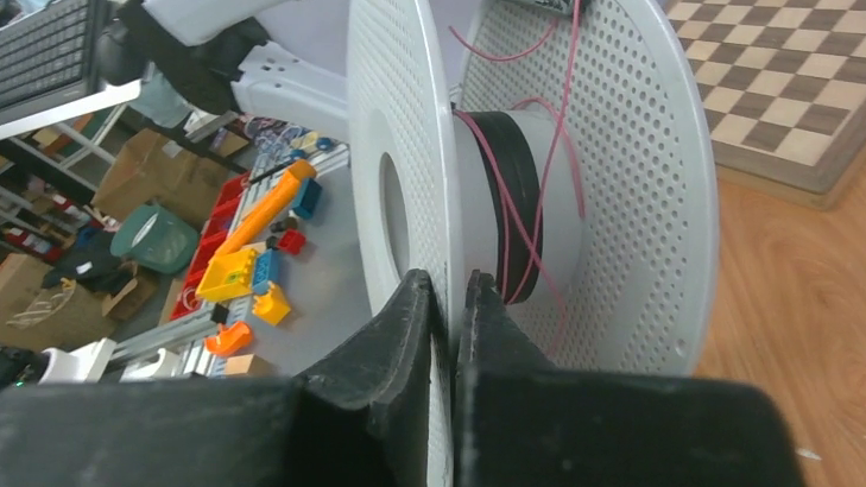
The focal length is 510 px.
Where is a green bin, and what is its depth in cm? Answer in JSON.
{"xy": [156, 238], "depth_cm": 266.1}
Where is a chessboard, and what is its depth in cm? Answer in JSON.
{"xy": [817, 35], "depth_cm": 48.0}
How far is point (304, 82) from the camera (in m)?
0.49
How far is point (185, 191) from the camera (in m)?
2.91
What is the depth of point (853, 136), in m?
0.41
